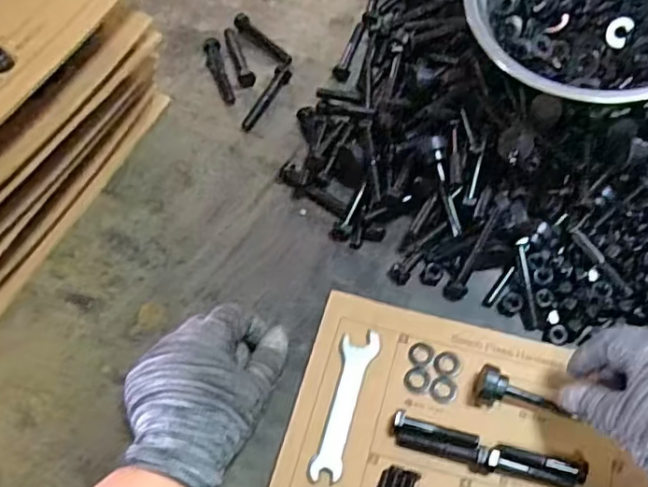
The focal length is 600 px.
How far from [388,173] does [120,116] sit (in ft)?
0.753

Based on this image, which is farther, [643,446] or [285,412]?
[285,412]

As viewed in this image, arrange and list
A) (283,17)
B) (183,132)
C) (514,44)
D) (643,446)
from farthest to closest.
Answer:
(283,17), (183,132), (514,44), (643,446)

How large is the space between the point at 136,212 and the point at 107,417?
6.92 inches

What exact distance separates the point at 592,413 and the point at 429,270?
0.171 metres

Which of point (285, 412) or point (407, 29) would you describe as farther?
point (407, 29)

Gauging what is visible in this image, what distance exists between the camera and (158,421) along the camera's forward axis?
0.379 m

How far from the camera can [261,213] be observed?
20.61 inches

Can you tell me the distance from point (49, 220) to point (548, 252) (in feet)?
1.327

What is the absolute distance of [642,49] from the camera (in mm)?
463

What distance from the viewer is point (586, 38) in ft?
1.571

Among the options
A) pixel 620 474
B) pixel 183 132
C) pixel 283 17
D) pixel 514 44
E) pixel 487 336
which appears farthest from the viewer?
pixel 283 17

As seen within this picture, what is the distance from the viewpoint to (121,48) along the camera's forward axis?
49.6 centimetres

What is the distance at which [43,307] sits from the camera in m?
0.485

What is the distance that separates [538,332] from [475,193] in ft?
0.392

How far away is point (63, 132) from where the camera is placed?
470 millimetres

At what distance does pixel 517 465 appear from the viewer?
0.379m

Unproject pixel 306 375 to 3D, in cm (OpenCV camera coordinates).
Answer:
(-1.2, 9.7, 43.2)

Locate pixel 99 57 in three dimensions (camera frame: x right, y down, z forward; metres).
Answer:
(-0.167, -0.136, 0.484)

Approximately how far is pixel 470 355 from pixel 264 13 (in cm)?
40.7

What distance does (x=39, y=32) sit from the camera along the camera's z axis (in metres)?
0.456

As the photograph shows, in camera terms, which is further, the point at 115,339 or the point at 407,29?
the point at 407,29

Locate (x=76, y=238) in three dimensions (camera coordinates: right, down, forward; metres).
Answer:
(-0.203, -0.001, 0.513)
